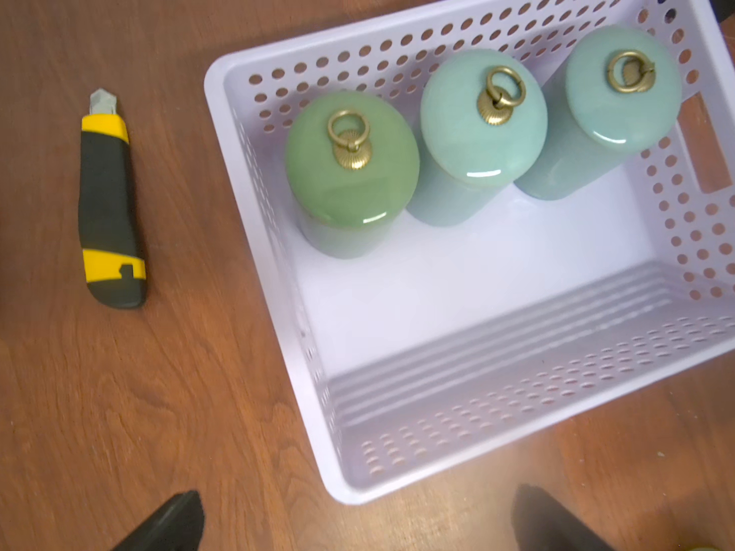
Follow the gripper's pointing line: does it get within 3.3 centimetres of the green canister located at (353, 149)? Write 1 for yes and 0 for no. 0
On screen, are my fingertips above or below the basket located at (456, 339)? below
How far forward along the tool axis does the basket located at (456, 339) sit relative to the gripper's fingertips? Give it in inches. 7.0 inches
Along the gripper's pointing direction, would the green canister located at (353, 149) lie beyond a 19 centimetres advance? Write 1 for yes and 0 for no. 0
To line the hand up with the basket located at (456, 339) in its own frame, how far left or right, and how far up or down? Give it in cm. right 7.9 centimetres, down 6.2 centimetres
